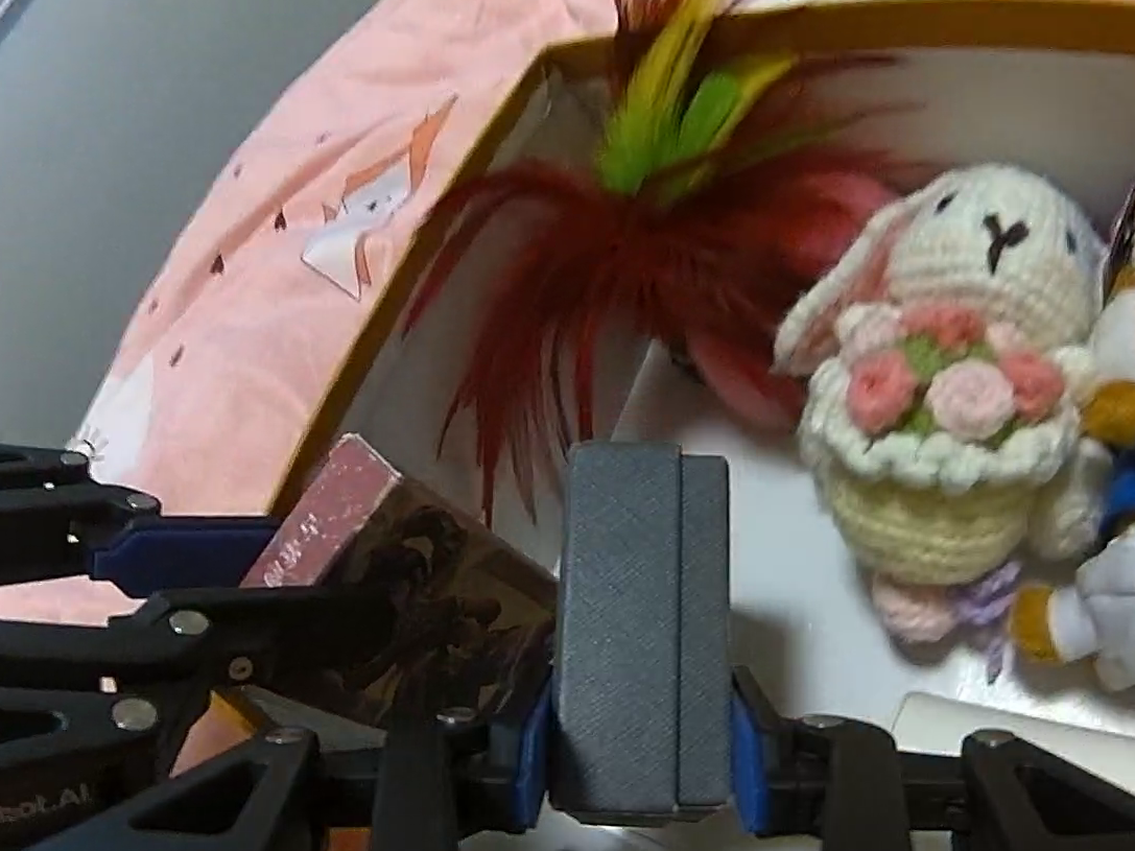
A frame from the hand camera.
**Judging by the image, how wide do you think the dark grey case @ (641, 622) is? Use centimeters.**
~2.9 cm

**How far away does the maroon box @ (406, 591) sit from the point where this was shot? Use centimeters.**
~15.9 cm

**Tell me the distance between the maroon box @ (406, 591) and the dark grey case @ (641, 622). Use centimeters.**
~5.7 cm

